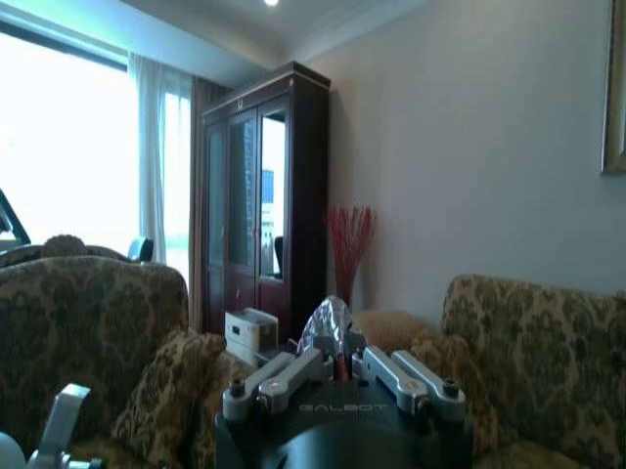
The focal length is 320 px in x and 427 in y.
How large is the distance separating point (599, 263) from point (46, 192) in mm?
4125

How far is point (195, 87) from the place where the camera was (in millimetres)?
3618

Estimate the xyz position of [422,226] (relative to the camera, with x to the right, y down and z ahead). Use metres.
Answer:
(0.725, -0.069, 2.194)

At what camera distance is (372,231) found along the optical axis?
2481 millimetres

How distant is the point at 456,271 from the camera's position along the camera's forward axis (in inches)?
79.55

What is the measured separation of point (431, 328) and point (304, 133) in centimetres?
148.1

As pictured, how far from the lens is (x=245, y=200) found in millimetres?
3044

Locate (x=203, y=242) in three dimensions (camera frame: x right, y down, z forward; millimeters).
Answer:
(-1289, 28, 3623)

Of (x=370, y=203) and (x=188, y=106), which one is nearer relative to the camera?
(x=370, y=203)

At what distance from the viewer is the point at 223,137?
330.2cm

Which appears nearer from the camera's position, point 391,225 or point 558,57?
point 558,57

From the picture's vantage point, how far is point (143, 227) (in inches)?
131.97

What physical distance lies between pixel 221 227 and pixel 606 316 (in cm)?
302.5

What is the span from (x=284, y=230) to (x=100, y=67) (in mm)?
2378

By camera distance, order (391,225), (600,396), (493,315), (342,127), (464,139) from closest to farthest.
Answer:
(600,396)
(493,315)
(464,139)
(391,225)
(342,127)

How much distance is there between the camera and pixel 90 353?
4.455 ft

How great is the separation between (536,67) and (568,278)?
870mm

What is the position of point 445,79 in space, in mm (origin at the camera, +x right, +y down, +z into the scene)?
(845, -790, 2087)

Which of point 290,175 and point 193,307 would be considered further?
point 193,307

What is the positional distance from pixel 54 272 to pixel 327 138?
6.693 ft

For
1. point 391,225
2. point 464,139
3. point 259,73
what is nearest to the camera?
point 464,139

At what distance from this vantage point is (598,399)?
1.291m

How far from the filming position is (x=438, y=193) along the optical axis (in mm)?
2114
